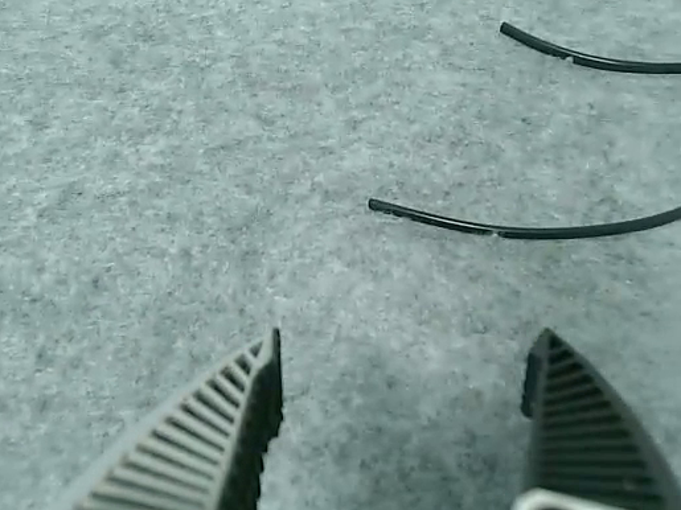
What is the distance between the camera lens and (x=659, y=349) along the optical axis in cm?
19.1

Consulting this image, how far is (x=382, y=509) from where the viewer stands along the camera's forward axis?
0.556 ft

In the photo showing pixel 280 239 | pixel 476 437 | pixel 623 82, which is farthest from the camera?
pixel 623 82

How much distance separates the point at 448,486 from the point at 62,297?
0.465 ft

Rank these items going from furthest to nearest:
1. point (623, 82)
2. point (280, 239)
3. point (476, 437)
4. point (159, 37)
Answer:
point (159, 37) → point (623, 82) → point (280, 239) → point (476, 437)

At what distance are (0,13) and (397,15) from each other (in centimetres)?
19.6

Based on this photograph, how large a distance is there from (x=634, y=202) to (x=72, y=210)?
212mm

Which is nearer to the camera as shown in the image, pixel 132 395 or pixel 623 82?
pixel 132 395

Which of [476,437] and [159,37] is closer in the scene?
[476,437]

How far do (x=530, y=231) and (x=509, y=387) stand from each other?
0.057m

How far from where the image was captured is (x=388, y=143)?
0.242 metres

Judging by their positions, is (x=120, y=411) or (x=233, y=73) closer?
(x=120, y=411)

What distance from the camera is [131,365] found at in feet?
0.637

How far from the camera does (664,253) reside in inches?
8.23

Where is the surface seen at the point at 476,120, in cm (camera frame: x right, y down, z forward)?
(5.7, -5.6, 24.8)

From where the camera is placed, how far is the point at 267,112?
0.827ft

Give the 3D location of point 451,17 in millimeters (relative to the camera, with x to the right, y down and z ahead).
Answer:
(53, -114, 284)

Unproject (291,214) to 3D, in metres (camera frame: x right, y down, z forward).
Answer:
(-0.018, -0.015, 0.223)

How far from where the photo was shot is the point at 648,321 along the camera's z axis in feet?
0.641

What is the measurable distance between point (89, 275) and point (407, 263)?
113 mm

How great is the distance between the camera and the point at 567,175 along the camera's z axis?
23.0 centimetres

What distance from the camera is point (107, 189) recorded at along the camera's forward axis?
0.760 feet
